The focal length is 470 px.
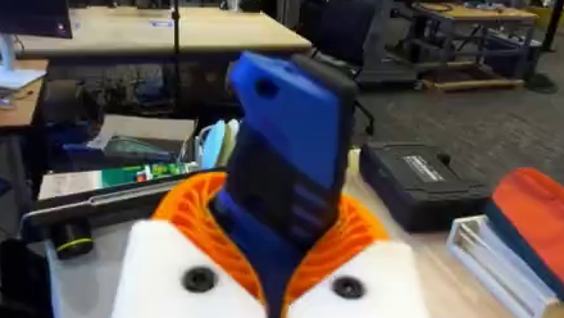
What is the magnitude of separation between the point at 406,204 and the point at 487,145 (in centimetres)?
268.2

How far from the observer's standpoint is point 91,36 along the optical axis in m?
2.337

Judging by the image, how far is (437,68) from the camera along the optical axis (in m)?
4.393

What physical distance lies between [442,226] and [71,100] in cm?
263.1

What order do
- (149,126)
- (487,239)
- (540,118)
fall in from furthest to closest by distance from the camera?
(540,118)
(149,126)
(487,239)

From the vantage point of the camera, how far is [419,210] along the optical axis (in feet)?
2.553

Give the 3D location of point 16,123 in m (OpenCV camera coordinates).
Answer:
(-0.753, -0.100, 1.298)

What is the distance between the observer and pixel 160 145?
1.205 m

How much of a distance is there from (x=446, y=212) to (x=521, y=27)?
168.72 inches

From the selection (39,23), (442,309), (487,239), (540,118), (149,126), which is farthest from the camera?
(540,118)

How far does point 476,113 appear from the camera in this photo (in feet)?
12.157

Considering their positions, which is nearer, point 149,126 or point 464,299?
point 464,299

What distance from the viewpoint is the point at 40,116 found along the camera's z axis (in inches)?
58.91

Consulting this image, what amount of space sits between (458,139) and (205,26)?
6.081 feet

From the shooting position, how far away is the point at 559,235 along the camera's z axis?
2.059 ft

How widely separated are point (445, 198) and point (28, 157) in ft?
5.301

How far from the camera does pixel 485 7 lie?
14.090 feet

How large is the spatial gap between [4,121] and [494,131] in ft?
10.295

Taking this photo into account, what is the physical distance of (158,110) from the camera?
2.863 metres

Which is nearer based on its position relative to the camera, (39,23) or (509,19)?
(39,23)

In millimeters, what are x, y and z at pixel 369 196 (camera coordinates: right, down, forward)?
(160, 69, 869)

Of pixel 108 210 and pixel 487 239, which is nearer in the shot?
pixel 108 210

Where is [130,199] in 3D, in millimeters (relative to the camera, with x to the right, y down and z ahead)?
(-93, 25, 284)
